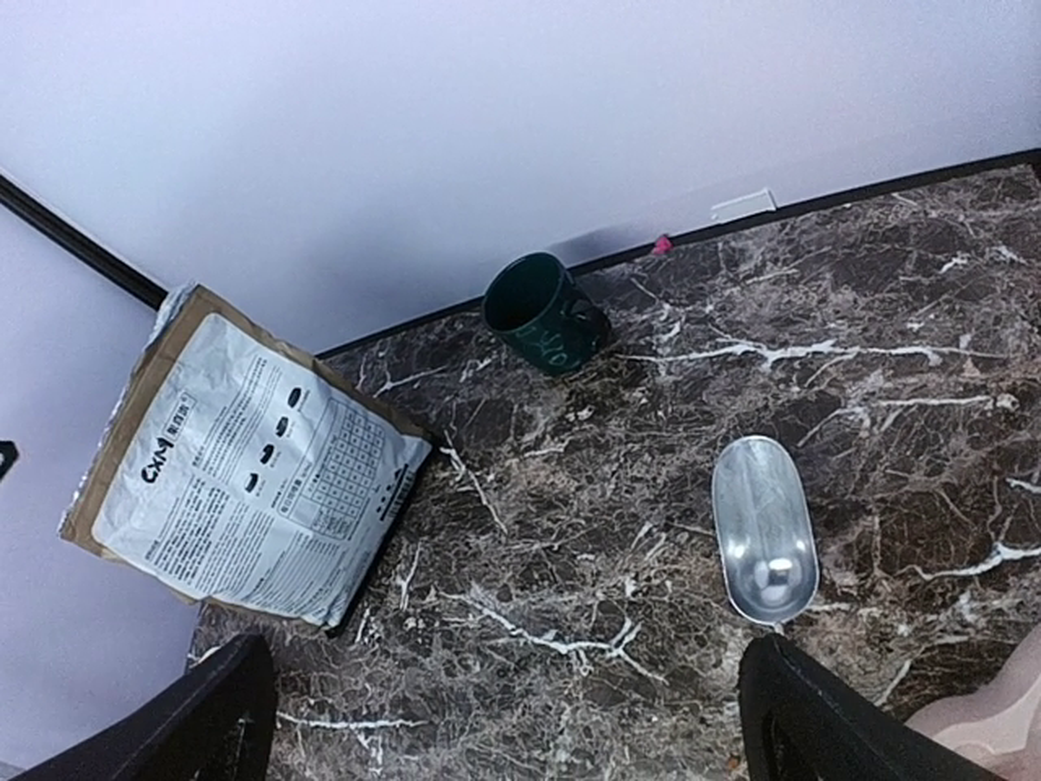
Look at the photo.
### I'm about to grab the dark green mug. How wide is it?
Around 0.077 m

### Tell me the actual length of the dark green mug.
Around 0.117 m

### Of the metal scoop and the dark green mug, which sits deeper in the scene?
The dark green mug

